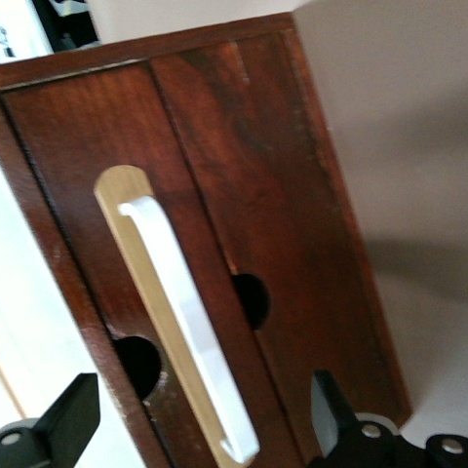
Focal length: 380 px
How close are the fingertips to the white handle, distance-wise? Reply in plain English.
The Euclidean distance from the gripper fingertips to the white handle is 8.7 centimeters.
